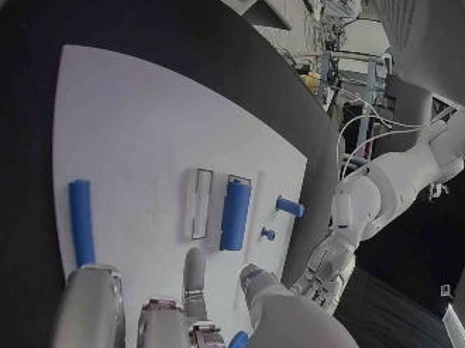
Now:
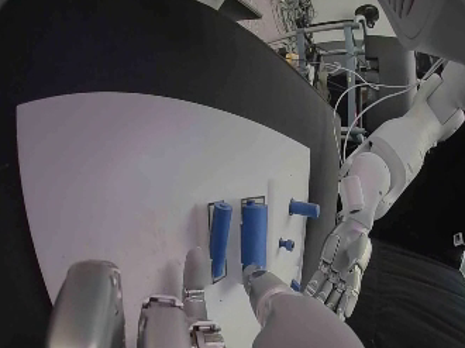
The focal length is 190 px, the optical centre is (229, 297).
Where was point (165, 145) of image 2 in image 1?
[173, 113]
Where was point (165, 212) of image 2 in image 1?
[162, 167]
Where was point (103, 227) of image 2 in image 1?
[110, 162]
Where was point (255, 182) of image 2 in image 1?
[246, 168]
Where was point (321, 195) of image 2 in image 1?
[314, 206]
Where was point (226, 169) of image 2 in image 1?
[221, 149]
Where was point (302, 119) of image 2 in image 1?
[303, 129]
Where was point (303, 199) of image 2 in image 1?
[292, 200]
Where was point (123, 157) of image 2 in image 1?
[137, 112]
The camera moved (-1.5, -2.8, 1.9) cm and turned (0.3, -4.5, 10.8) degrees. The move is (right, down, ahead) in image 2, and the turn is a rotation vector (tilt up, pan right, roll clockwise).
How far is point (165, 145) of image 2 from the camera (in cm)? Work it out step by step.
In image 1: (173, 113)
Lens distortion: too large to triangulate
Estimated depth ≈ 11.9 cm
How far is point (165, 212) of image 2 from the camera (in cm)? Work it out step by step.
In image 1: (162, 167)
Lens distortion: too large to triangulate
Estimated depth ≈ 13.3 cm
